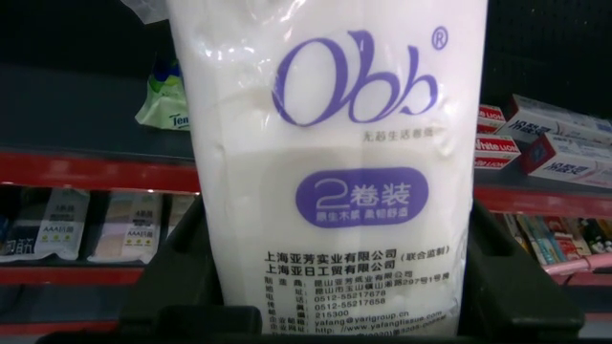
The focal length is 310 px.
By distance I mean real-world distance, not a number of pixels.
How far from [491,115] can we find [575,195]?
0.601 feet

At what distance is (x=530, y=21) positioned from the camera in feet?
1.91

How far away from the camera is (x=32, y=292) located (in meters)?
0.78

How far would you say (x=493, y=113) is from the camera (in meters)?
0.49

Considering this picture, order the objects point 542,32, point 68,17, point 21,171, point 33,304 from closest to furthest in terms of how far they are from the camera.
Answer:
1. point 21,171
2. point 68,17
3. point 542,32
4. point 33,304

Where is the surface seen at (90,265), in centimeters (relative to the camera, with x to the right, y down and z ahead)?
(-45.3, 19.9, 65.6)

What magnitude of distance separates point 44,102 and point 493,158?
0.60 meters

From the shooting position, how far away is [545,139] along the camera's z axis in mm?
457

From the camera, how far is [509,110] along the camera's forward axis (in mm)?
503

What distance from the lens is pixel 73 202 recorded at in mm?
697

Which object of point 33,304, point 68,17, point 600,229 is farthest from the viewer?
point 600,229

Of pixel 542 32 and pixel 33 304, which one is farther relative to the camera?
pixel 33 304

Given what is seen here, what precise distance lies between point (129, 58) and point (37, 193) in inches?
18.17

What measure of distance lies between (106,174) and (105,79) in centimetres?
14.4

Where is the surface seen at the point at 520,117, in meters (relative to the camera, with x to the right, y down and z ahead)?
(0.342, -0.086, 0.489)

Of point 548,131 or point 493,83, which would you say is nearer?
point 548,131

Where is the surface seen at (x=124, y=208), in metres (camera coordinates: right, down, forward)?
(-0.415, 0.087, 0.718)

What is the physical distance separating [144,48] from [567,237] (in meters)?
1.27

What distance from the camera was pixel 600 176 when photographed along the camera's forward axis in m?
0.49

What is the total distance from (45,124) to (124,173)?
0.353ft

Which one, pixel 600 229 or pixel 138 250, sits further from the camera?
pixel 600 229

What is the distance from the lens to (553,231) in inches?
38.70

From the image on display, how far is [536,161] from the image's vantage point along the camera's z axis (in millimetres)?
468
